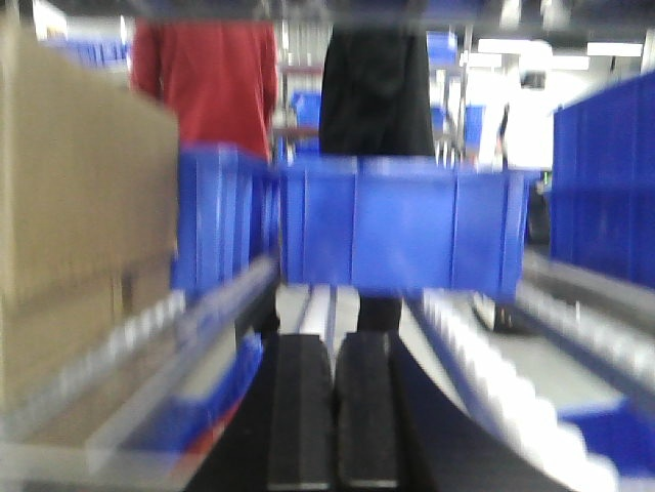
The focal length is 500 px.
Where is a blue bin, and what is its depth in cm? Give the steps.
Pixel: (383, 226)
Edge pixels: (283, 222), (523, 230)
Apparent size = √((523 − 283)² + (230 − 222)²) = 240 px
Physical size ≈ 31.8 cm
Depth = focal length × physical size / apparent size = 500 × 31.8 / 240 = 66.2 cm
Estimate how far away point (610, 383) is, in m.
0.460
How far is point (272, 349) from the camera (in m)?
0.108
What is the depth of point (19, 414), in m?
0.306
